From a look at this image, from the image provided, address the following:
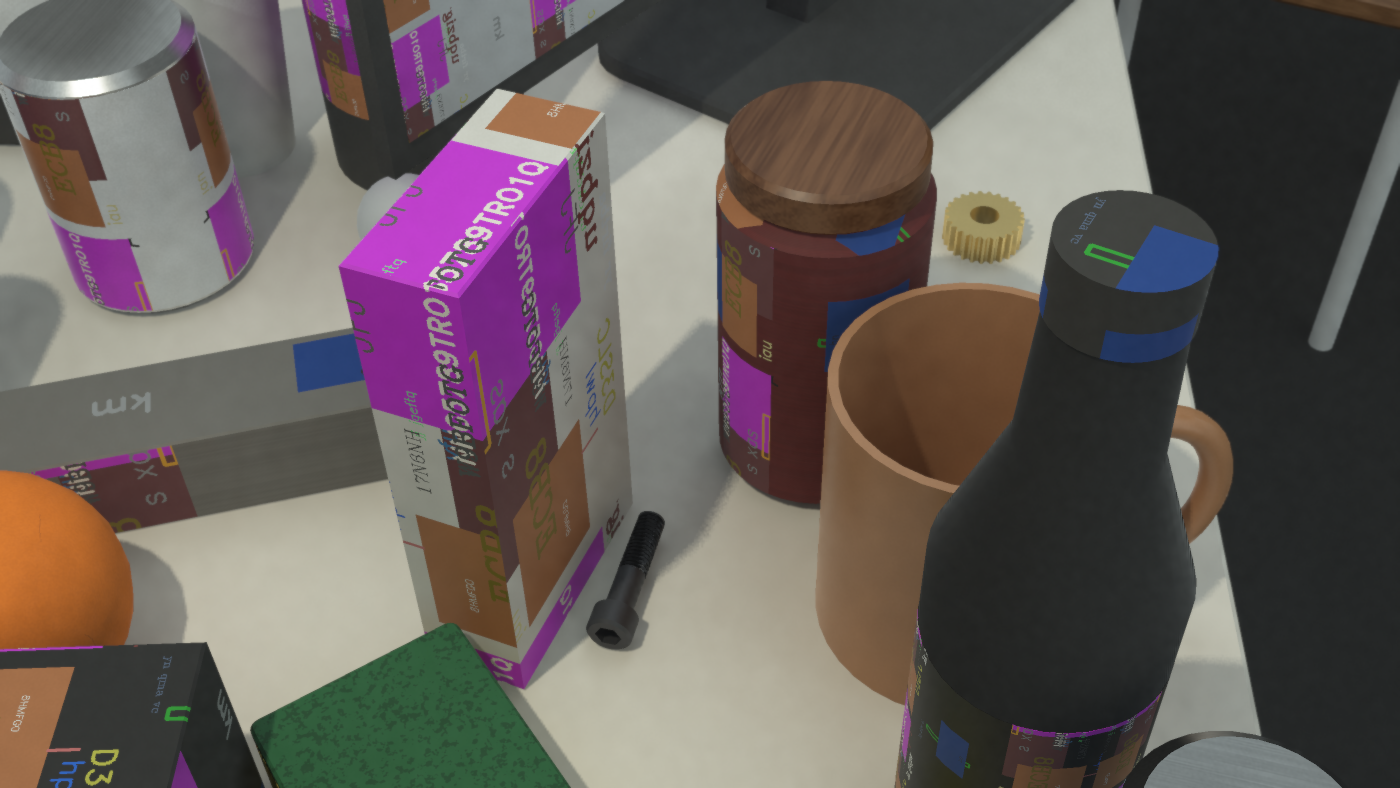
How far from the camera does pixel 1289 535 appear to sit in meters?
1.646

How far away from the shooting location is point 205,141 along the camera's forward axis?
593 mm

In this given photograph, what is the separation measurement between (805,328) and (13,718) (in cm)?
24.9

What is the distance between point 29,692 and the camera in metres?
0.403

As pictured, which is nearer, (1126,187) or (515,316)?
(515,316)

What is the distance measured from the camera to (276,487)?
1.788ft

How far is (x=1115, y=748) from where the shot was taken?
352 millimetres

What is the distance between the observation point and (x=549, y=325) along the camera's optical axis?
433 mm

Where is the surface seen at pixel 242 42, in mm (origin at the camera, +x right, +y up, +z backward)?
(-191, 147, -643)

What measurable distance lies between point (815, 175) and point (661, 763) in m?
0.184

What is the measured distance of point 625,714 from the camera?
484 mm

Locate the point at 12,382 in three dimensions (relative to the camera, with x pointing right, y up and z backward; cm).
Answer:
(-26.7, 0.4, -59.7)

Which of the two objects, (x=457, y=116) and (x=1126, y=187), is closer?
(x=457, y=116)

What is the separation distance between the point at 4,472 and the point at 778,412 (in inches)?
9.57

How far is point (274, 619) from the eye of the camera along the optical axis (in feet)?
1.682

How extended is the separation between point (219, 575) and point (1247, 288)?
5.439ft

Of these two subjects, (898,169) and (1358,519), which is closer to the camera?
(898,169)

